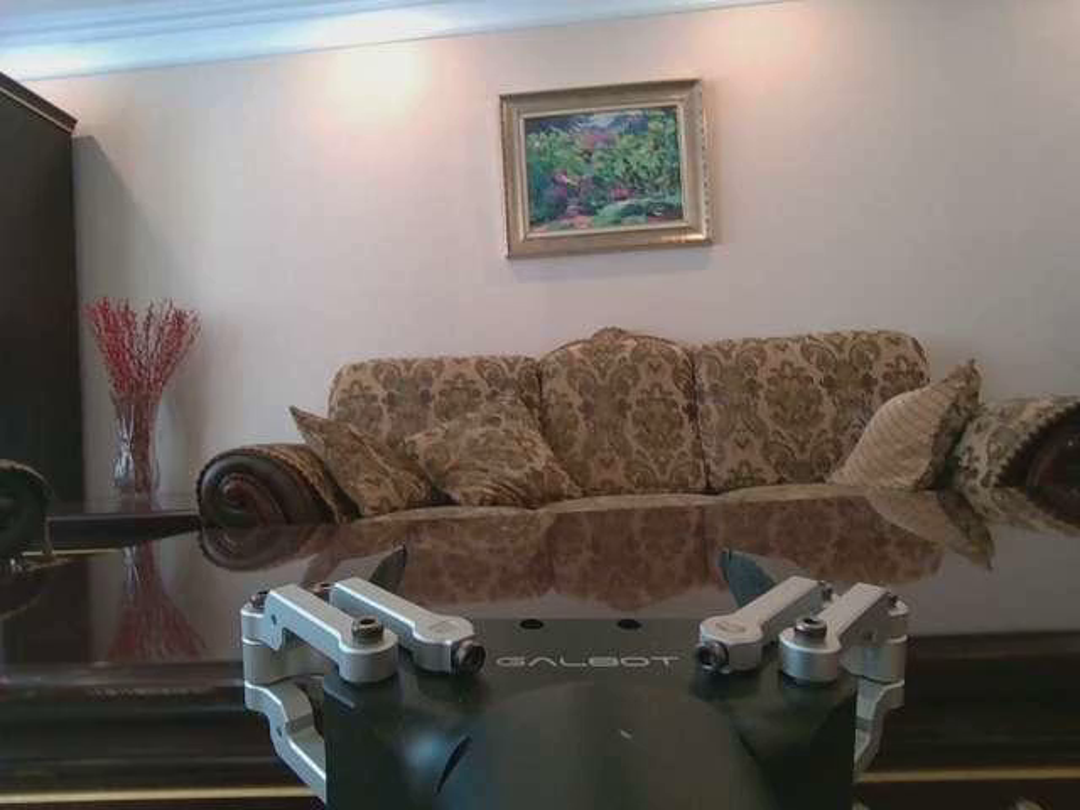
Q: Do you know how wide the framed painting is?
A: 0.74 m
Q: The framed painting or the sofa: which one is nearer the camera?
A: the sofa
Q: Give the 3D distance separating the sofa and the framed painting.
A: 1.00 m
